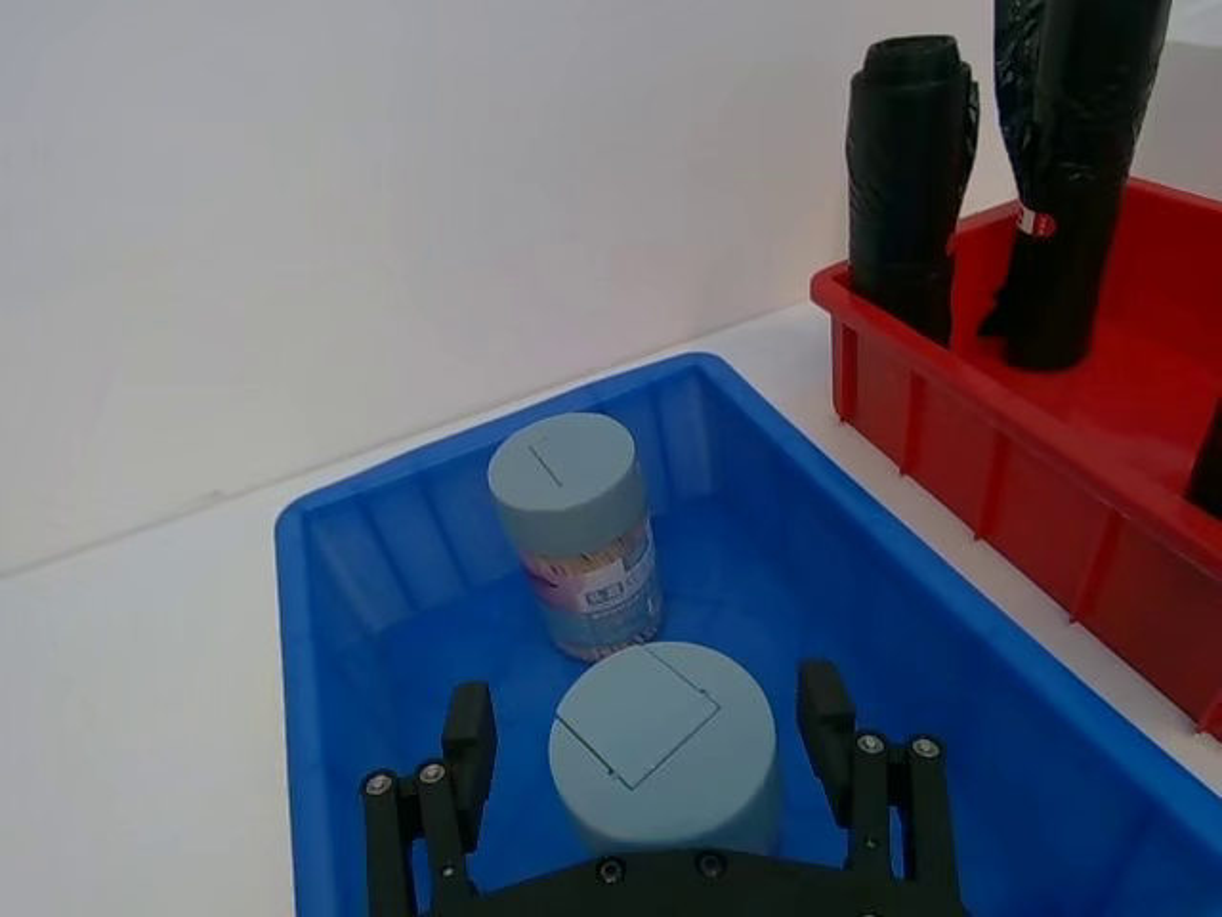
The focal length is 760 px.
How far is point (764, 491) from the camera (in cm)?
28.0
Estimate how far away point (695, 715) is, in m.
0.160
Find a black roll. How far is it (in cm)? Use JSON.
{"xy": [913, 113], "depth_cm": 25.9}
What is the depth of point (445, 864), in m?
0.135
